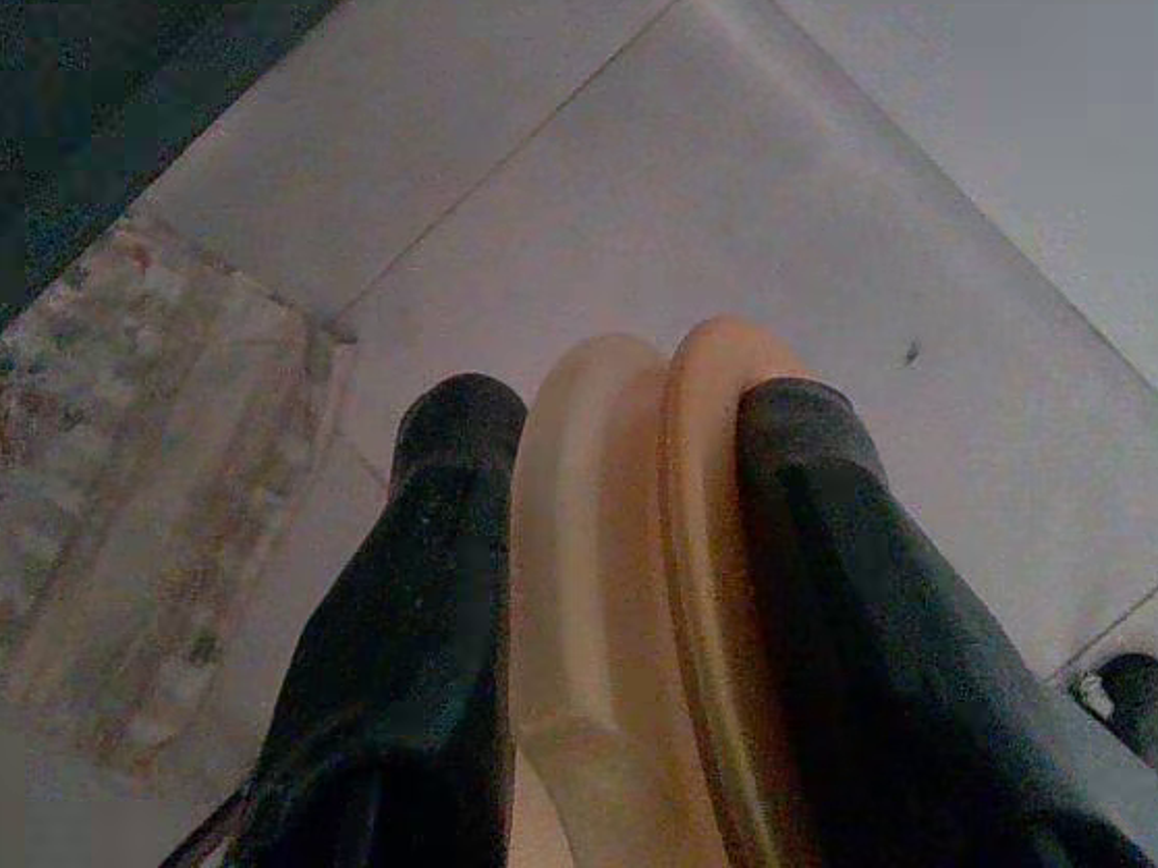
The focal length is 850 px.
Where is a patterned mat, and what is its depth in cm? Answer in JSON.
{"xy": [92, 495], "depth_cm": 59.9}
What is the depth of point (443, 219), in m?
0.649
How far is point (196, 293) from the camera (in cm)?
61.5
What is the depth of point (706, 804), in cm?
6.3
